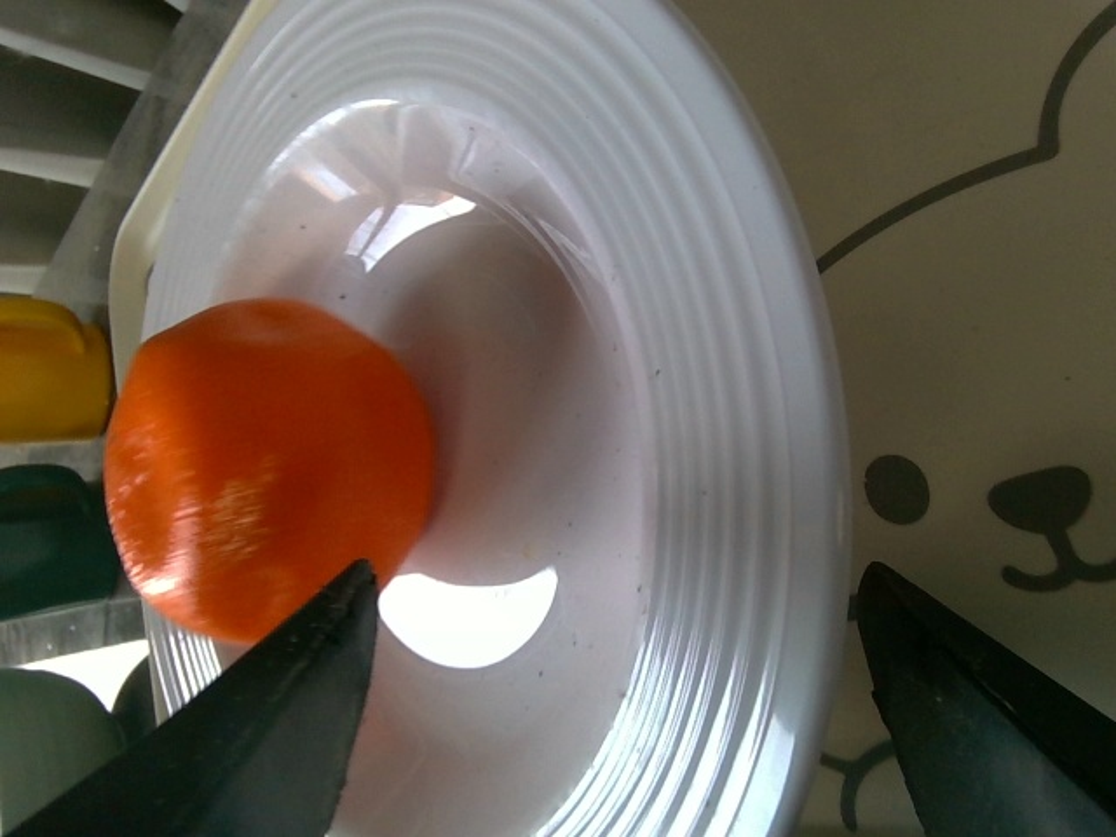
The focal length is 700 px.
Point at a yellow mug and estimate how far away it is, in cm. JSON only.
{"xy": [56, 367], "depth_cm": 34.0}
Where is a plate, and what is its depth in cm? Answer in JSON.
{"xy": [532, 149], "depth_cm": 11.6}
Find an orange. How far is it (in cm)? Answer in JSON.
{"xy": [269, 445], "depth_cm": 12.7}
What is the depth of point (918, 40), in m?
0.10
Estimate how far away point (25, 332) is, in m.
0.33
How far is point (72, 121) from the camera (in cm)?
36.4
